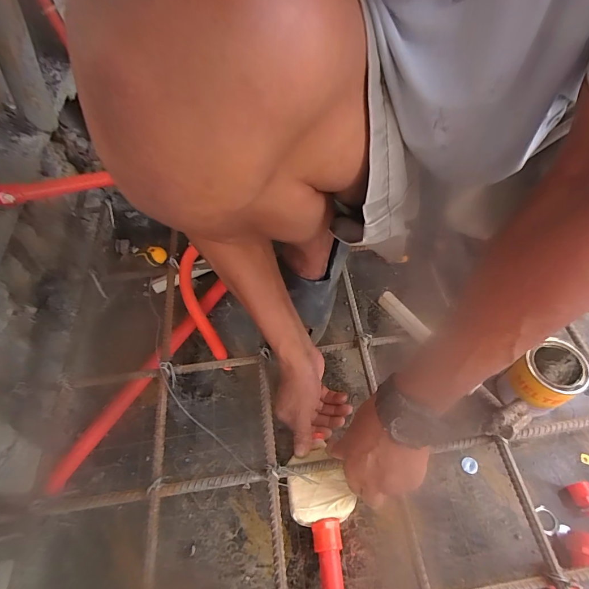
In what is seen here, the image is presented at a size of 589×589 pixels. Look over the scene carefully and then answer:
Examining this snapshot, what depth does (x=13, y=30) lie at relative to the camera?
535mm

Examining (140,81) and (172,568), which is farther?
(172,568)

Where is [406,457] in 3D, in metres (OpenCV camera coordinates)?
(0.117, 0.170, 0.340)

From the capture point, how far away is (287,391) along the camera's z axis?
44.5 centimetres

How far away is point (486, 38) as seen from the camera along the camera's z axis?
181 mm

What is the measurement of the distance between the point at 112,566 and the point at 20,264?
0.462 meters

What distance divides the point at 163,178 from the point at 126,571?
1.593ft

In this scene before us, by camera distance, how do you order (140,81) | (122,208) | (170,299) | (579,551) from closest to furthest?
(140,81) → (579,551) → (170,299) → (122,208)

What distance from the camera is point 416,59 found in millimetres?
189

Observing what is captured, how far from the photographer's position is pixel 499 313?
257 mm

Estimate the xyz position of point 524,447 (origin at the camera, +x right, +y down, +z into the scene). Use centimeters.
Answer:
(34.1, 22.9, 47.5)

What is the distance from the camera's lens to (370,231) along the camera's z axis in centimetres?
25.6

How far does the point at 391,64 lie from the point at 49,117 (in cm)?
63.1

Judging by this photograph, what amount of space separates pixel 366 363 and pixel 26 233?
1.939 feet

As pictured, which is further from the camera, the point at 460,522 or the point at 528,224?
the point at 460,522

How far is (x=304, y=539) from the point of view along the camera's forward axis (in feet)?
1.367

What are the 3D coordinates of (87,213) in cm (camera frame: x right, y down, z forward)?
(-41.6, -15.8, 77.7)

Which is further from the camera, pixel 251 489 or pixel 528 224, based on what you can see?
pixel 251 489

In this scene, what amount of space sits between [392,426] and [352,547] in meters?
0.213

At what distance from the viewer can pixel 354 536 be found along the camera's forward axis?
1.365ft

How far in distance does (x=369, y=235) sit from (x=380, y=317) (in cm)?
38.2

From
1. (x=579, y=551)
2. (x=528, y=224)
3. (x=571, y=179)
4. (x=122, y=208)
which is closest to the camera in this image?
(x=571, y=179)

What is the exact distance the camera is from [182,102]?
14.0 cm
